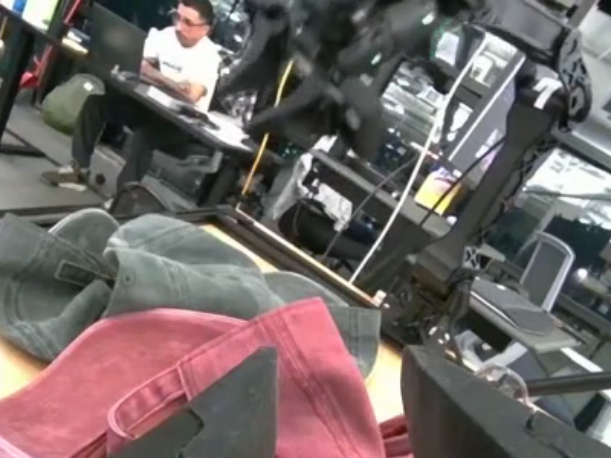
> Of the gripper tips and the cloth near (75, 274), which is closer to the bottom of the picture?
the gripper tips
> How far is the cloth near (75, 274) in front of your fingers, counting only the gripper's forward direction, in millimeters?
about 274 millimeters
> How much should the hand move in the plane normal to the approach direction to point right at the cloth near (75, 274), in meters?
left 0.176 meters, then down 0.075 meters
